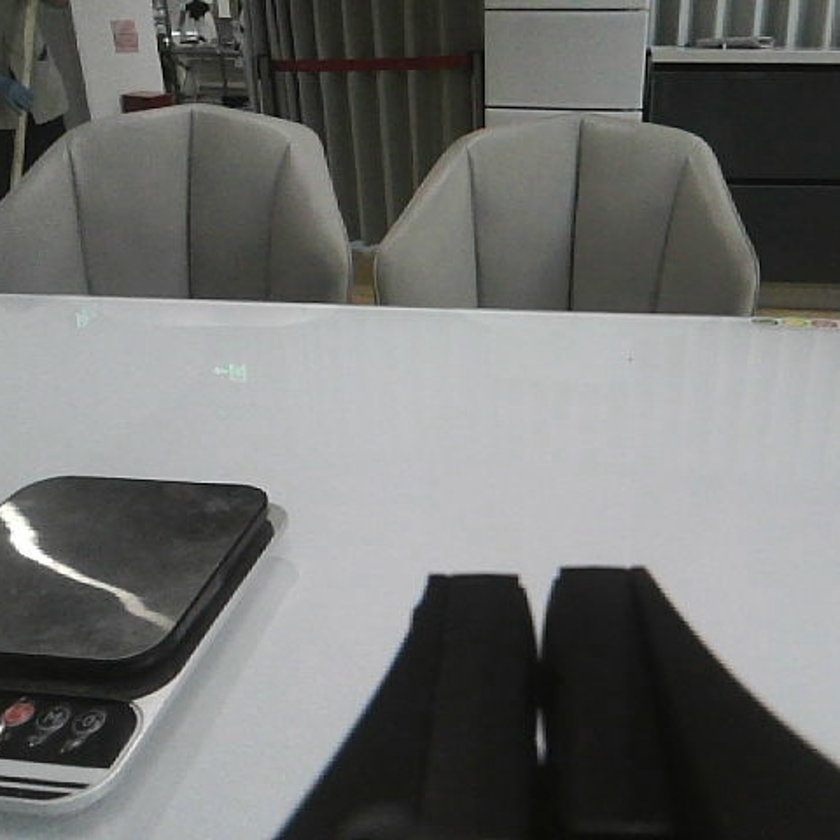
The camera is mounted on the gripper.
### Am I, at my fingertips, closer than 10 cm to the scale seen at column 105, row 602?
No.

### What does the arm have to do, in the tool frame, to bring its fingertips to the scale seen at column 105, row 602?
Left 18.2 cm, down 14.2 cm, forward 21.9 cm.

